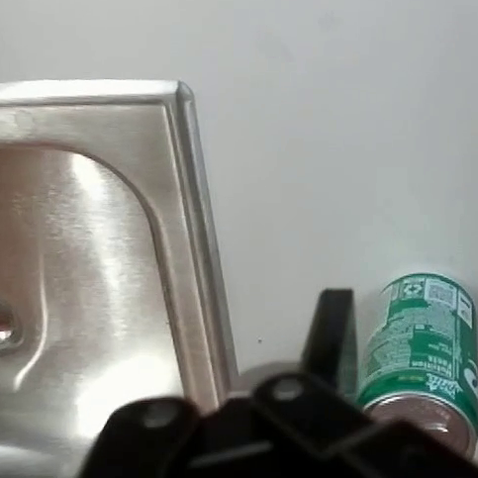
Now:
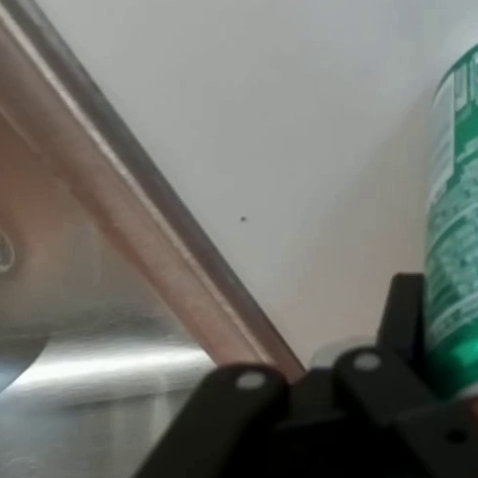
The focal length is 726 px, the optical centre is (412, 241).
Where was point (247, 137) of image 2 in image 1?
[279, 293]
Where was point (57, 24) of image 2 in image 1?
[211, 217]
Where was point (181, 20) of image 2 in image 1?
[273, 231]
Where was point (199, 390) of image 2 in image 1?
on the gripper
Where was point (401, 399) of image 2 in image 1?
on the gripper
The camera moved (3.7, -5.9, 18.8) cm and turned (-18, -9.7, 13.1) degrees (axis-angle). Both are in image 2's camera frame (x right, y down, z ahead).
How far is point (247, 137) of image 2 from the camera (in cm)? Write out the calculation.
Same point in image 1: (279, 293)
Lens distortion: small
Without the rotation = (279, 293) rotated by (18, 9.7, -13.1) degrees = (391, 79)
Parallax in x = 391 - 247 = 144 px
Pixels from centre = 391 - 412 = -21 px
Depth = (focal length * move right - pixels from centre * move ahead) / parallax = (726 * 3.7 - (-21) * 18.8) / 144 = (2686.2 - (-394.8)) / 144 = 3081 / 144 = 21.4 cm
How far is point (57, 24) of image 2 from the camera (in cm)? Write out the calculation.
Same point in image 1: (211, 217)
Lens distortion: small
Without the rotation = (211, 217) rotated by (18, 9.7, -13.1) degrees = (305, 19)
Parallax in x = 305 - 57 = 248 px
Pixels from centre = 305 - 412 = -107 px
Depth = (focal length * move right - pixels from centre * move ahead) / parallax = (726 * 3.7 - (-107) * 18.8) / 248 = (2686.2 - (-2011.6)) / 248 = 4697.8 / 248 = 18.9 cm
